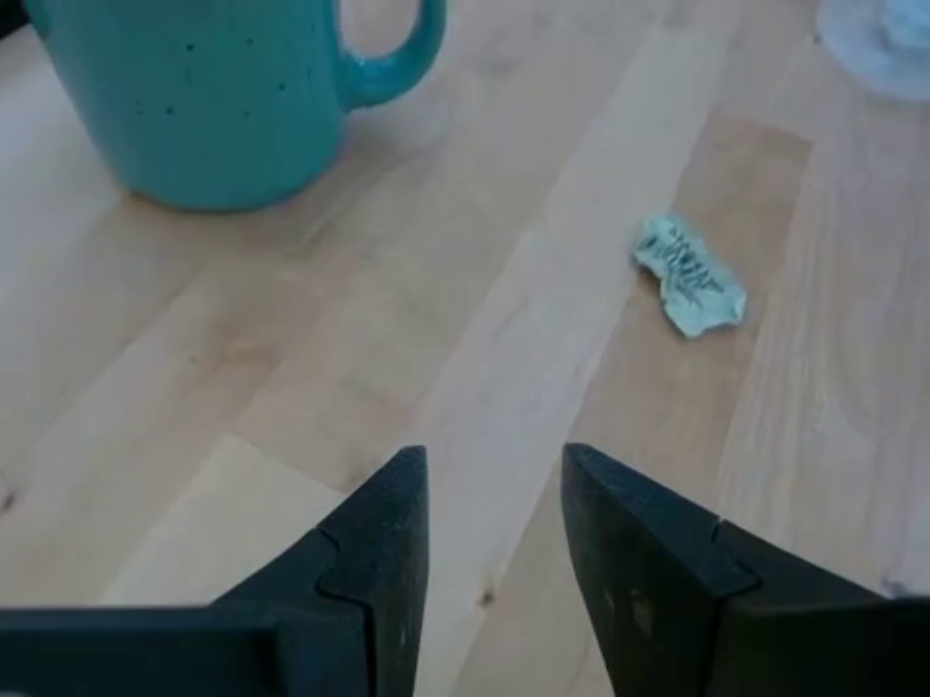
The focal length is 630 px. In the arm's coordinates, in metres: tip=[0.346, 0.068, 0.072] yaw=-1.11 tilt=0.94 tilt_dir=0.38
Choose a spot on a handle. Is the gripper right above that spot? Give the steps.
Handle: at (378, 78)
Going straight down, the gripper lands at: (437, 578)
Offset right in the picture ≈ -0.027 m
Offset up in the picture ≈ 0.184 m
Picture right, in the arm's axes = (cos(yaw), sin(yaw)) = (cos(-1.11), sin(-1.11)) = (0.445, -0.896)
Picture up, in the arm's axes = (-sin(yaw), cos(yaw)) = (0.896, 0.445)
Move = offset right * picture right + offset up * picture up = -0.027 * (0.445, -0.896) + 0.184 * (0.896, 0.445) = (0.153, 0.106) m
Target = tip + move = (0.346, 0.068) + (0.153, 0.106) = (0.499, 0.174) m
Length of the move = sqrt(0.153^2 + 0.106^2) = 0.186 m
Lined up (within 0.02 m)? 0.186 >= 0.02, so no
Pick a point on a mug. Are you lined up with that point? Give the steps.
Mug: at (216, 86)
Going straight down, the gripper lands at: (437, 578)
Offset right in the picture ≈ -0.075 m
Offset up in the picture ≈ 0.128 m
Picture right, in the arm's axes = (cos(yaw), sin(yaw)) = (cos(-1.11), sin(-1.11)) = (0.445, -0.896)
Picture up, in the arm's axes = (-sin(yaw), cos(yaw)) = (0.896, 0.445)
Move = offset right * picture right + offset up * picture up = -0.075 * (0.445, -0.896) + 0.128 * (0.896, 0.445) = (0.081, 0.124) m
Target = tip + move = (0.346, 0.068) + (0.081, 0.124) = (0.427, 0.192) m
Length of the move = sqrt(0.081^2 + 0.124^2) = 0.148 m
Lined up (within 0.02 m)? 0.148 >= 0.02, so no
